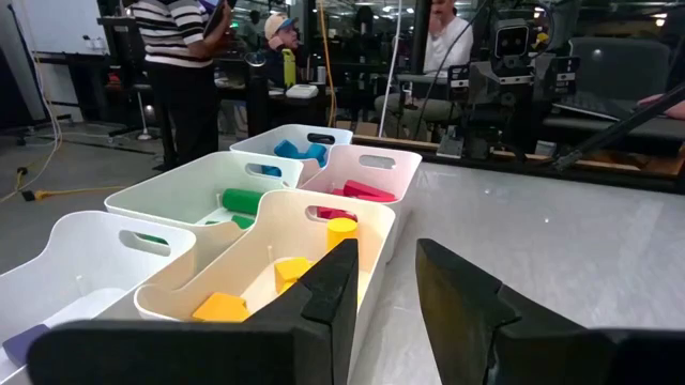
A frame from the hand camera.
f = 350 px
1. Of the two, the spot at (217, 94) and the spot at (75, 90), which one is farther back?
the spot at (75, 90)
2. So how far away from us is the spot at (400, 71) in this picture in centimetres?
111.9 cm
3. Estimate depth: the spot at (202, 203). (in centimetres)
46.9 cm
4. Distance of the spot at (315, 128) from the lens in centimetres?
65.5 cm
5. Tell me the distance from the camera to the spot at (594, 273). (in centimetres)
38.8 cm
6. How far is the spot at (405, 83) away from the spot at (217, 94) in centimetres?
102.0 cm
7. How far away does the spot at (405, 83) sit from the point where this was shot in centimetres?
111.0 cm
